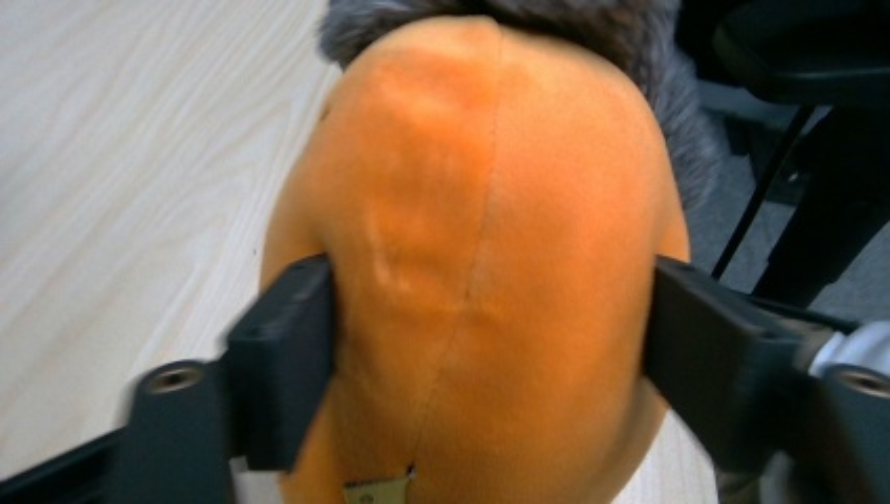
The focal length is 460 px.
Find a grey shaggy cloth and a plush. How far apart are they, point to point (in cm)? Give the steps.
Grey shaggy cloth: pixel (622, 28), depth ≈ 11.6 cm
Plush: pixel (492, 225), depth ≈ 7.6 cm
Gap in the image plane ≈ 6.5 cm
Depth gap = 11.6 − 7.6 = 4.0 cm
Total distance = √(gap in the image plane² + depth gap²) = √(6.5² + 4.0²) = 7.6 cm
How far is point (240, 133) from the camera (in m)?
0.267
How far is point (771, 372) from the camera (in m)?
0.065
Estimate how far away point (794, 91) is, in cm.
25.6
